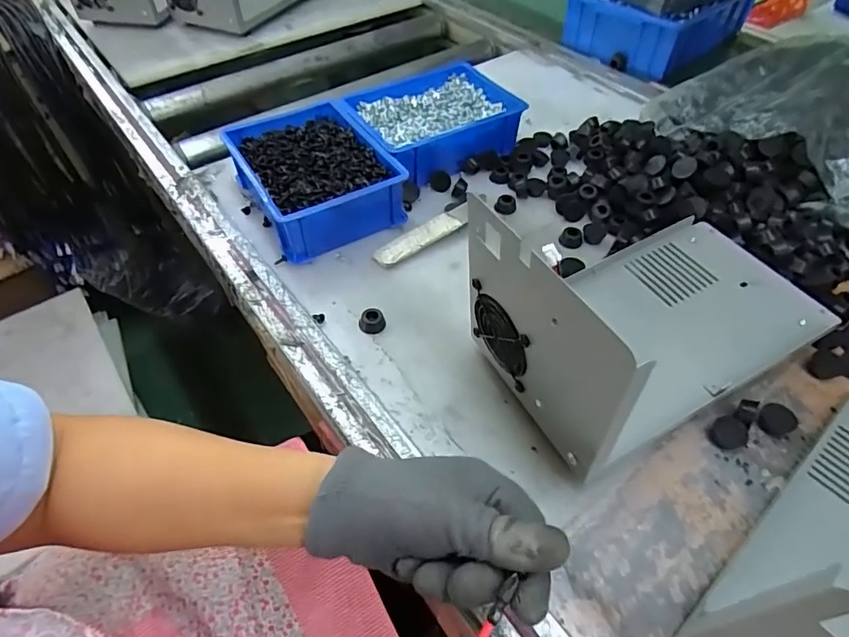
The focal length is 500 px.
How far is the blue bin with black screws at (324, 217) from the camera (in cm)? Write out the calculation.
Edges: (261, 210), (397, 160)
Physical span ≈ 16.5 cm
Span in the image = √((397 - 261)² + (210 - 160)²) = 145 px
Depth = focal length × physical span / span in the image = 500 × 16.5 / 145 = 56.9 cm
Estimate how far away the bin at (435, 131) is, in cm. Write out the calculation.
Edges: (344, 100), (528, 106)
Physical span ≈ 23.4 cm
Span in the image = √((528 - 344)² + (106 - 100)²) = 184 px
Depth = focal length × physical span / span in the image = 500 × 23.4 / 184 = 63.6 cm
